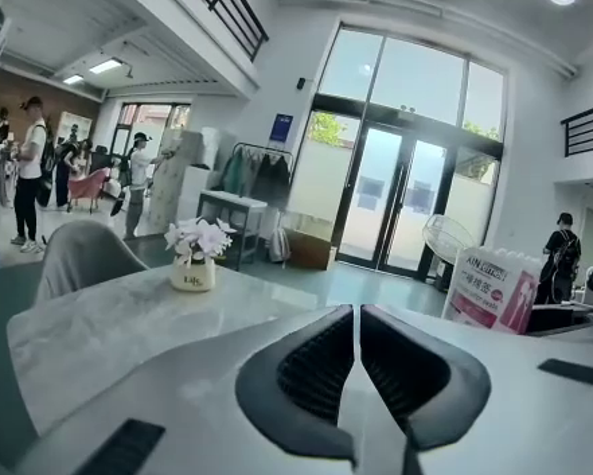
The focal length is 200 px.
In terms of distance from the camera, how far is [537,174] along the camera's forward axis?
1741 millimetres

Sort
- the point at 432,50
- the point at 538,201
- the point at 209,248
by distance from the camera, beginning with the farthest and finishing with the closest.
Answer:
the point at 432,50 → the point at 538,201 → the point at 209,248

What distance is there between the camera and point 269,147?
9.841ft

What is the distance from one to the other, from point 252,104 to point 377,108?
6.861ft

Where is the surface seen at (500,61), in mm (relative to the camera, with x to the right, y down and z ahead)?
(3461, -3143, 1580)

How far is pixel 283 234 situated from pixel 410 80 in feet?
10.918

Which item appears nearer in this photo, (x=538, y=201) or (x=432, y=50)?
(x=538, y=201)

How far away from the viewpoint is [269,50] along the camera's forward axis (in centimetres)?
280.8

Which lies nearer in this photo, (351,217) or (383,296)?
(383,296)

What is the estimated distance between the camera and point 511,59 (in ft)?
4.654

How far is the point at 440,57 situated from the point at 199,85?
14.826ft

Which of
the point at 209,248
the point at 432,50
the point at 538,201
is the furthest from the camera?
the point at 432,50

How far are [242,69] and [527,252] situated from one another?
5452 mm

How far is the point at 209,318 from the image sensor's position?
1.523 ft

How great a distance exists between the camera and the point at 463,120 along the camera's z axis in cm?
225.8

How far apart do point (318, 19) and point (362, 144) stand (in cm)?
258.9

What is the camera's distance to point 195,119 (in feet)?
11.211

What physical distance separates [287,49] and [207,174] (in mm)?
2516

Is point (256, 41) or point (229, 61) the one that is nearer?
point (229, 61)

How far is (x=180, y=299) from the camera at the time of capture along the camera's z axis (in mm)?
502

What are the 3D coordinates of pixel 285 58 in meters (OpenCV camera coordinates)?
(-0.366, -2.989, 2.754)

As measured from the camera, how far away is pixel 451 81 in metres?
2.189

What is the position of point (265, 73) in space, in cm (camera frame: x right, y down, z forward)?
(-68.6, -273.6, 289.5)
